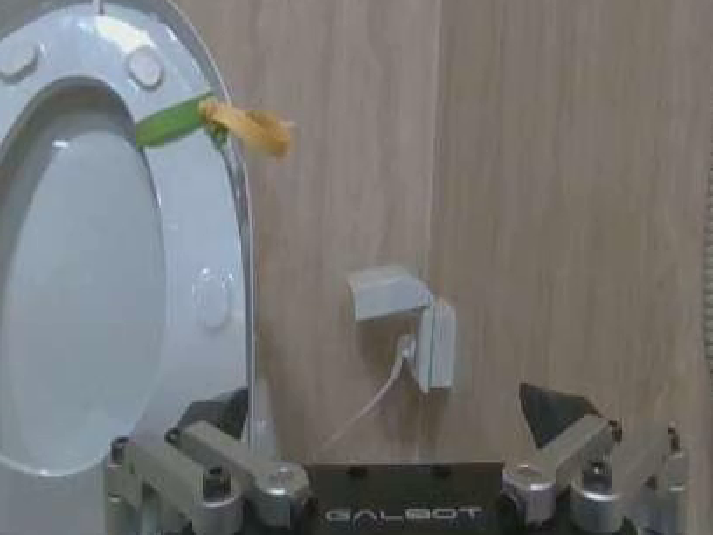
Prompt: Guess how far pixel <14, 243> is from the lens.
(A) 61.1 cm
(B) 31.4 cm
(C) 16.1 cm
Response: (A)

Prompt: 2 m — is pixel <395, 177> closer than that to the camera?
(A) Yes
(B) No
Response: (A)

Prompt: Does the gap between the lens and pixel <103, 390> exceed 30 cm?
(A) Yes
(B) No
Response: (A)

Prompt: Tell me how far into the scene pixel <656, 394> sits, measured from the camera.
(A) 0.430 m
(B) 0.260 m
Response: (A)

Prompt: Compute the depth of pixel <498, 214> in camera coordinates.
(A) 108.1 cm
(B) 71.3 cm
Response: (B)

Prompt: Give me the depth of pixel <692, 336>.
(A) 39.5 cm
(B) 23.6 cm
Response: (A)

